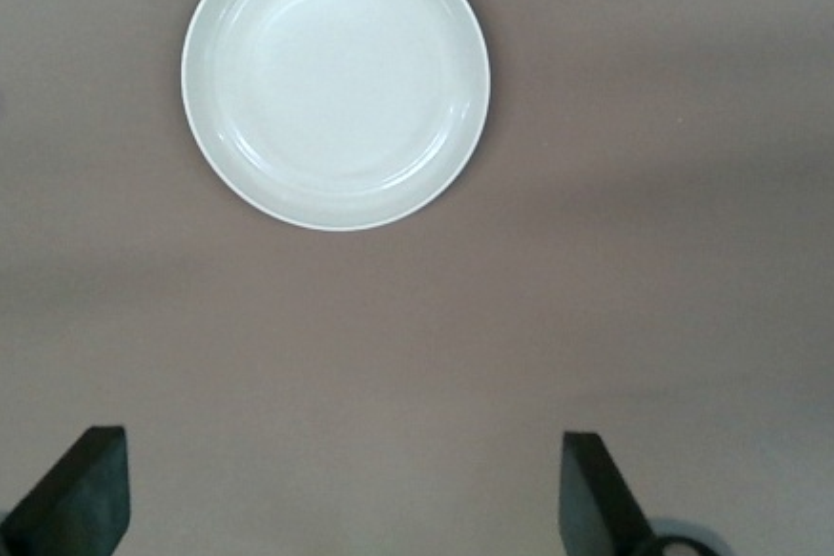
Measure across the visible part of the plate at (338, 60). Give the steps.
Actual span ≈ 19.8 cm
Opposite edges: (182, 78), (489, 78)
Span in the image = 489 − 182 = 307 px
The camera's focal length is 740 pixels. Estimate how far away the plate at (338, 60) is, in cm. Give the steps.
Depth = focal length × actual span / span in the image = 740 × 19.8 / 307 = 47.7 cm
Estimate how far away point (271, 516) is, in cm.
62.0
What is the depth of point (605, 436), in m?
0.589
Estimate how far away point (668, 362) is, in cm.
56.6
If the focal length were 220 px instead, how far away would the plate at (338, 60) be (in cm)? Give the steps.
Depth = focal length × actual span / span in the image = 220 × 19.8 / 307 = 14.2 cm
